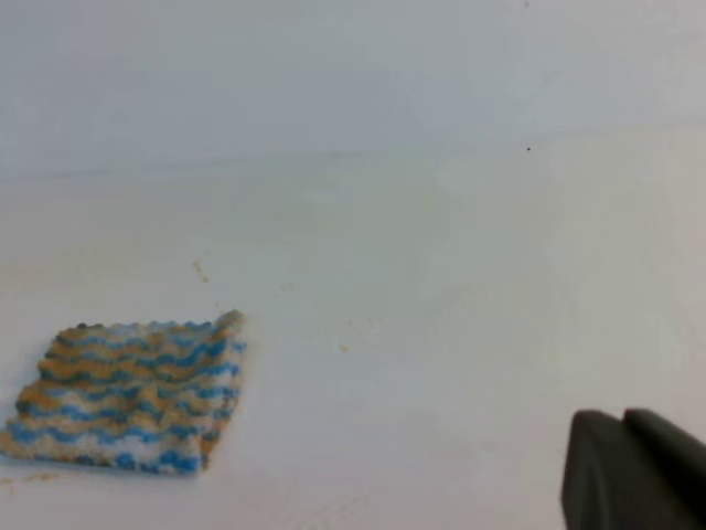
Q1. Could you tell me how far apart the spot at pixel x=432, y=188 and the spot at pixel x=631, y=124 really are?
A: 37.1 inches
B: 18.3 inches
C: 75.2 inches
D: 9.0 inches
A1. D

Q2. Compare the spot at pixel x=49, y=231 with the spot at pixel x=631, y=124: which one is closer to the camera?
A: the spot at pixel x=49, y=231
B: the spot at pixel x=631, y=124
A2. A

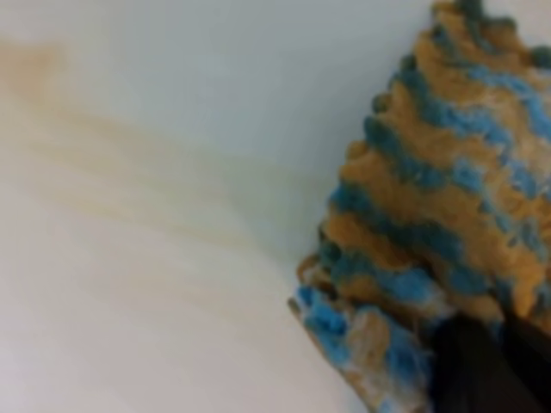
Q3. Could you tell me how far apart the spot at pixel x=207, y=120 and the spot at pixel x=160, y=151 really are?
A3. 0.6 inches

